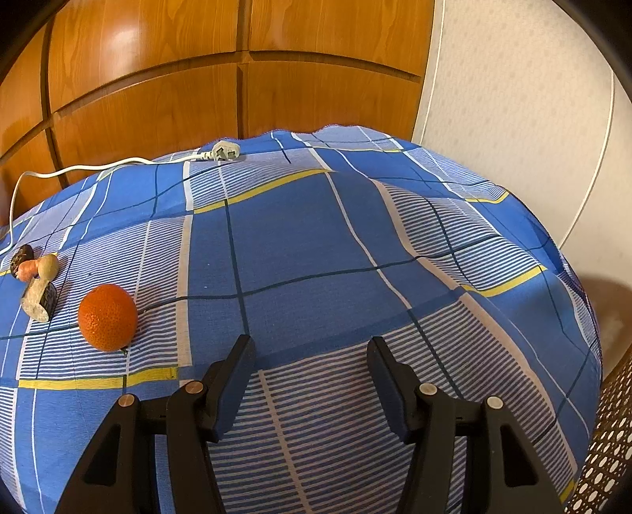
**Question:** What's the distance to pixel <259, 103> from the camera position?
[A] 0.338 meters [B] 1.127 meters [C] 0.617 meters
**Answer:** A

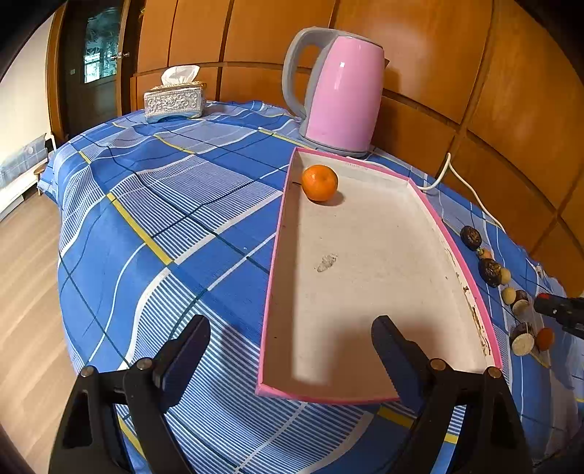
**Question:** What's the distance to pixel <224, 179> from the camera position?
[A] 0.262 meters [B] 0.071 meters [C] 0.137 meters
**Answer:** A

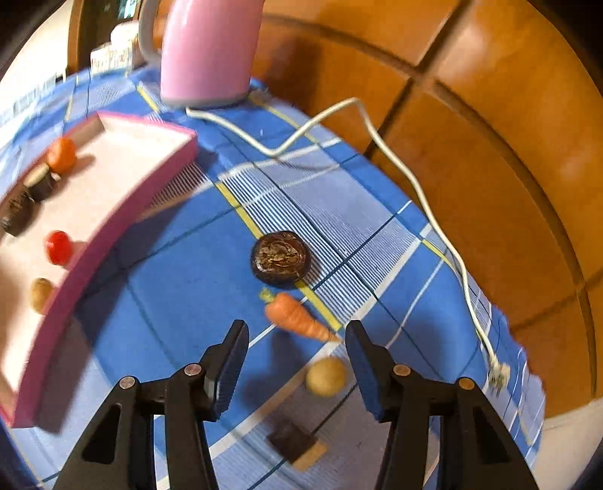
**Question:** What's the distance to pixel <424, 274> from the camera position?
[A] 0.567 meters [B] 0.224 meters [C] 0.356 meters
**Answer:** B

